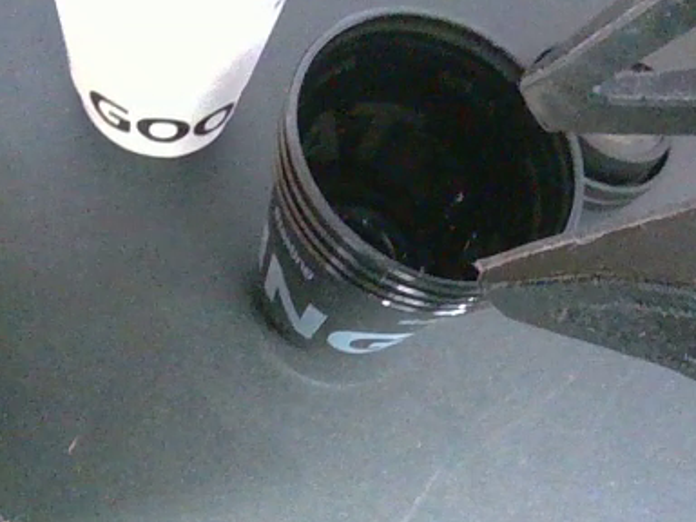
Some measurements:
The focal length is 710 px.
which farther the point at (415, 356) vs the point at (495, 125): The point at (415, 356)
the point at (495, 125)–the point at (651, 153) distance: 15 centimeters
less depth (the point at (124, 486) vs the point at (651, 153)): The point at (124, 486)
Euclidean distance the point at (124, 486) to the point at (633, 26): 21 centimeters
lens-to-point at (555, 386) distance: 31 centimeters
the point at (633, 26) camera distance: 14 centimeters
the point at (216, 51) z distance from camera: 24 centimeters
